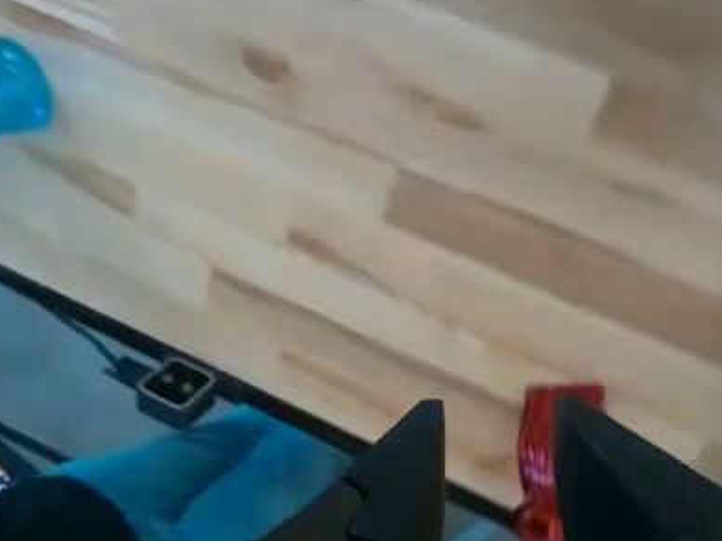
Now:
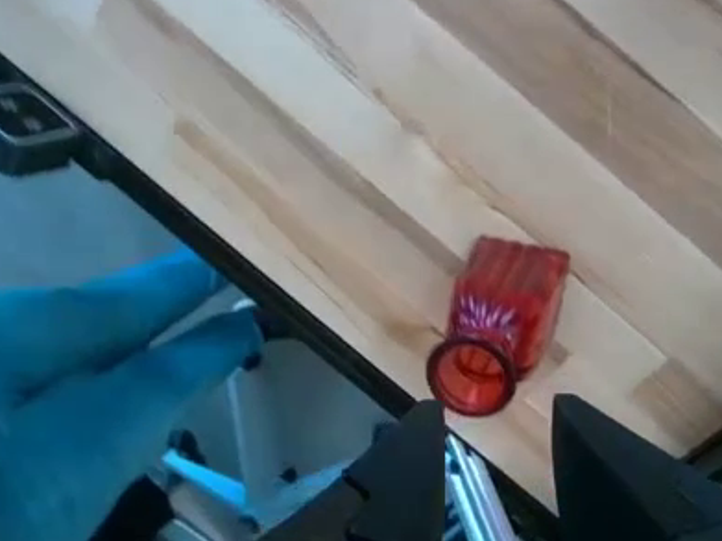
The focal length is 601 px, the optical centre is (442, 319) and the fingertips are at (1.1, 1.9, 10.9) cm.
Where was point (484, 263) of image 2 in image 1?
[537, 404]
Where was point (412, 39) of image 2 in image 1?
[434, 265]
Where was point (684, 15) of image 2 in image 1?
[626, 207]
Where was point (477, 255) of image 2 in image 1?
[529, 401]
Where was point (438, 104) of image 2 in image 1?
[466, 303]
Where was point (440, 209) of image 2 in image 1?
[491, 373]
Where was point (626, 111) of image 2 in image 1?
[607, 278]
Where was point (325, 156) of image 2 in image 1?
[395, 354]
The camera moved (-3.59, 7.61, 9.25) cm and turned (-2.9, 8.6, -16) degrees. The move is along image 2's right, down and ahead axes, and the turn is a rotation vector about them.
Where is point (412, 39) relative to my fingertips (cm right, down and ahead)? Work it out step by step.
Same point in image 1: (434, 265)
Lens distortion: small
With the camera's turn undone = (434, 265) rotated by (2.9, -8.6, 16) degrees = (364, 221)
Disparity in y = 221 − 39 = 182 px
Pixels from centre = 221 − 319 = -98 px
Depth = (focal length × move down − pixels from centre × move ahead) ÷ disparity = (601 × 7.61 − (-98) × 9.25) ÷ 182 = (4573.61 − (-906.5)) ÷ 182 = 5480.11 ÷ 182 = 30.1 cm
Right of the camera = (x − centre x) × depth ÷ focal length = (412 − 442) × 30.1 ÷ 601 = -1.5 cm
Down from the camera = (y − centre y) × depth ÷ focal length = (39 − 319) × 30.1 ÷ 601 = -14.0 cm
Offset = (right, down, depth) − fingertips = (-1.5, -14.0, 30.1) − (1.1, 1.9, 10.9) = (-2.6, -15.9, 19.2) cm
Is that point where the fingertips would close? no
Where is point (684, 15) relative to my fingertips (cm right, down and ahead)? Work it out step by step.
Same point in image 1: (626, 207)
Lens distortion: small
With the camera's turn undone = (626, 207) rotated by (2.9, -8.6, 16) degrees = (560, 222)
Disparity in y = 222 − 15 = 207 px
Pixels from centre = 222 − 319 = -97 px
Depth = (focal length × move down − pixels from centre × move ahead) ÷ disparity = (601 × 7.61 − (-97) × 9.25) ÷ 207 = (4573.61 − (-897.25)) ÷ 207 = 5470.86 ÷ 207 = 26.4 cm
Right of the camera ≈ 10.7 cm
Down from the camera ≈ -13.5 cm
Offset = (right, down, depth) − fingertips = (10.7, -13.5, 26.4) − (1.1, 1.9, 10.9) = (9.6, -15.4, 15.5) cm
Is that point where the fingertips would close? no
